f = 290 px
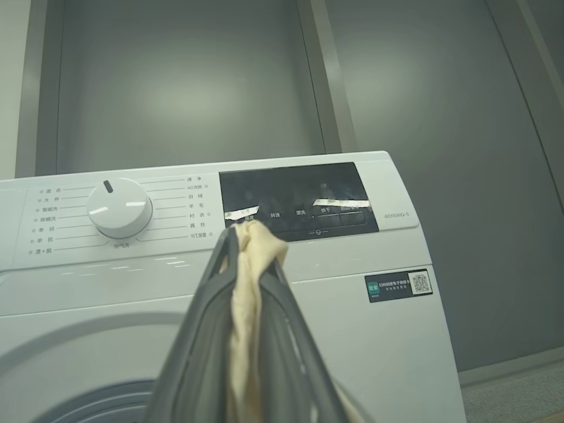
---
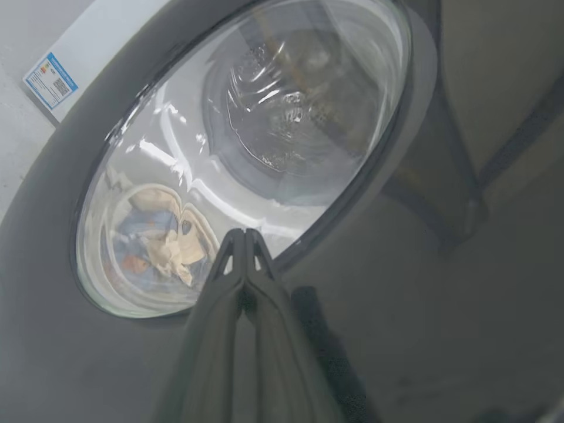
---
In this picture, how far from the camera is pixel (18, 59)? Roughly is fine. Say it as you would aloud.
forty-eight centimetres
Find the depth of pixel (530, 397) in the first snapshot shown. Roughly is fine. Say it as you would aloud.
one hundred six centimetres
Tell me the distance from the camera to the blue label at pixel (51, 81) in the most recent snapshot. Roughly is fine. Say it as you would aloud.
forty-six centimetres
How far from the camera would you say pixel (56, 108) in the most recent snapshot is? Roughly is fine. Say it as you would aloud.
fifty centimetres
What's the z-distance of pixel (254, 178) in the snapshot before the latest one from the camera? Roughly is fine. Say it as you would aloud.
twenty-six centimetres
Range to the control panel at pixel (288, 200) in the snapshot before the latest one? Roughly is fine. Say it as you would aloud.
twenty-six centimetres
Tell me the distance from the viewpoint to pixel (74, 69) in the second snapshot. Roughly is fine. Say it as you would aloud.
forty-four centimetres
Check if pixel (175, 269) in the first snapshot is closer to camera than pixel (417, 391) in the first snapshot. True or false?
true
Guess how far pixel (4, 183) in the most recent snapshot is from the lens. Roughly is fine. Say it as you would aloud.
forty-six centimetres
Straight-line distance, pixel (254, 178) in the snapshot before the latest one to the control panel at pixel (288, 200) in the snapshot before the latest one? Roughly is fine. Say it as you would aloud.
four centimetres
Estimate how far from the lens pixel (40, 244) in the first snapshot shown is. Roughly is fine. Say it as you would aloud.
twenty-one centimetres
